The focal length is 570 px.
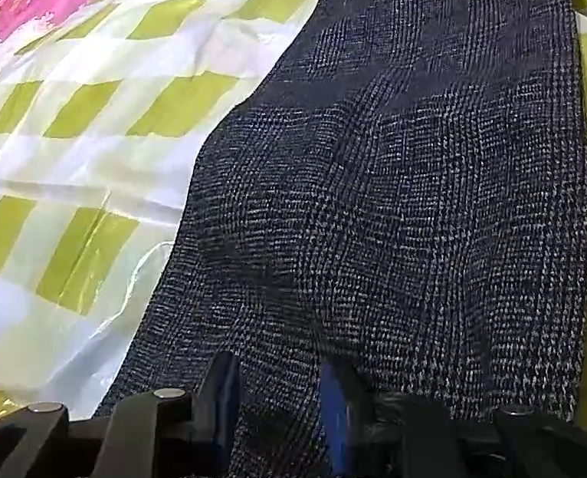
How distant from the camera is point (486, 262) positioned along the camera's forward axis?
164mm

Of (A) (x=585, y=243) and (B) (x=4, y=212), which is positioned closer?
(A) (x=585, y=243)

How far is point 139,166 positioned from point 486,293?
207 mm

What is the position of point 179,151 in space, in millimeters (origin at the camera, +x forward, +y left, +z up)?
(291, 59, 45)

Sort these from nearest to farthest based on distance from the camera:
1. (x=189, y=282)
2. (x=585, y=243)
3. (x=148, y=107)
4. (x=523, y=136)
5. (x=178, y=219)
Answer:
(x=585, y=243) < (x=523, y=136) < (x=189, y=282) < (x=178, y=219) < (x=148, y=107)

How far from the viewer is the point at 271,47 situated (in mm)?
324

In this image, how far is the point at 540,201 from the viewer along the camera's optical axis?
0.17 m

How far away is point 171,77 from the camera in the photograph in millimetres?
355

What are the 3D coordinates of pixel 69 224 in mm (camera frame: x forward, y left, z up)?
(304, 126, 8)

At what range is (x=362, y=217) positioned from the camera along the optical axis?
0.646ft

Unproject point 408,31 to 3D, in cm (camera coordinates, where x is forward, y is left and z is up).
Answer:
(25.9, -5.6, 10.0)

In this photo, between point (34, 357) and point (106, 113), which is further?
point (106, 113)

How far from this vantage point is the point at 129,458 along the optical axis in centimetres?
7.7

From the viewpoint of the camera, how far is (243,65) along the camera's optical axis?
1.060 ft

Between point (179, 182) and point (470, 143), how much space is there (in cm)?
14.2

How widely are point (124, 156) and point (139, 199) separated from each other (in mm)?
47

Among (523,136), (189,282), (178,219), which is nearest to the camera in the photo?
(523,136)

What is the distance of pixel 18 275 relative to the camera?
11.83 inches

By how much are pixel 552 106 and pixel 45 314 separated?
0.25 metres

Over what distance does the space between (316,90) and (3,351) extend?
20.3 cm

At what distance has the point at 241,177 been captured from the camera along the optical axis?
0.23 m

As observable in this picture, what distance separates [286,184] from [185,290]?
5.6 cm

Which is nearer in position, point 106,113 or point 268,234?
point 268,234
